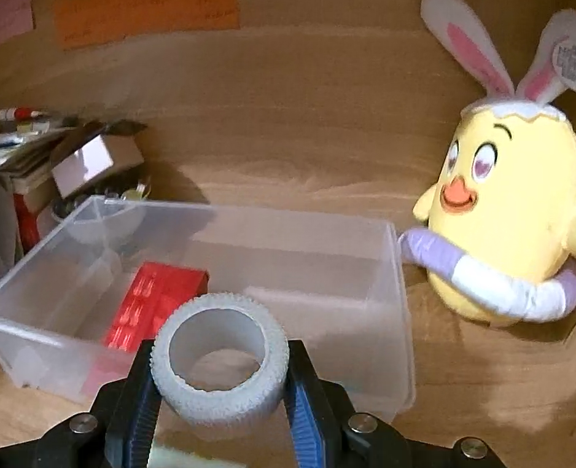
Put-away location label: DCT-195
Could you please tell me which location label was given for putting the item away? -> DCT-195
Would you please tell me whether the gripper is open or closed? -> The gripper looks closed around a pale ring-shaped object.
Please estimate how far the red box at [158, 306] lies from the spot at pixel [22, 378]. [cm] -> 12.0 cm
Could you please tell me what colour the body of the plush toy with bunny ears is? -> The plush toy's body is yellow.
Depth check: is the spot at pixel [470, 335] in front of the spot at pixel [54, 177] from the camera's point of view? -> Yes
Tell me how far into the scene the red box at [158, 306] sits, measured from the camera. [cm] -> 26.8 cm
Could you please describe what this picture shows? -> A gripper holds a pale, speckled ring-shaped object in front of a clear plastic bin with a red item inside, while a plush chick wearing bunny ears sits to the right on a wooden surface.
